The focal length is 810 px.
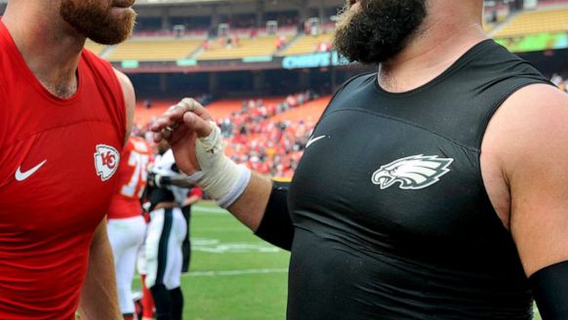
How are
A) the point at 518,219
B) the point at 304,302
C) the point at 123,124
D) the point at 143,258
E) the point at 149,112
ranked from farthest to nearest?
1. the point at 149,112
2. the point at 143,258
3. the point at 123,124
4. the point at 304,302
5. the point at 518,219

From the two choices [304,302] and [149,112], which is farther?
[149,112]

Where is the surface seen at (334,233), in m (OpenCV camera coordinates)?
(0.14, 0.20, 2.28)

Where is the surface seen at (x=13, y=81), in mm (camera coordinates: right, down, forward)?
(-831, -240, 2440)

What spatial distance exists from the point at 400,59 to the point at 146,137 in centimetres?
3423

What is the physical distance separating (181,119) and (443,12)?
1.12 meters

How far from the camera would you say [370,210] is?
7.10ft

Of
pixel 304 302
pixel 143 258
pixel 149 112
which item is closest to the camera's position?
pixel 304 302

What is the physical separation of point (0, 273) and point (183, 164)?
0.93 meters

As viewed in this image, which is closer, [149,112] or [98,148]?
[98,148]

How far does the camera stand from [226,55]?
44.3 metres

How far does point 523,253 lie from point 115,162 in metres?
1.45

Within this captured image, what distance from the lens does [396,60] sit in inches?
96.1

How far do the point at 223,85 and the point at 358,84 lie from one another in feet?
145

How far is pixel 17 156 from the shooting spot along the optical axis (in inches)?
93.3

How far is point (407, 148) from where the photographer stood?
216 centimetres

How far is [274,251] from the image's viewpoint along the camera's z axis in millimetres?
15677

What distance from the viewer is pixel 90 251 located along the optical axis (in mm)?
3024

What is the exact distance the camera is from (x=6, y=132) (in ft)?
7.72

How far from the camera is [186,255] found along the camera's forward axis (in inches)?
397

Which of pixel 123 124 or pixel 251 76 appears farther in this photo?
pixel 251 76

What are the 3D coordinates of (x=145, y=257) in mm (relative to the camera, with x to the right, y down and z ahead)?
(-1351, 949, 7938)

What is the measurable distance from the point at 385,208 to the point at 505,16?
118 ft
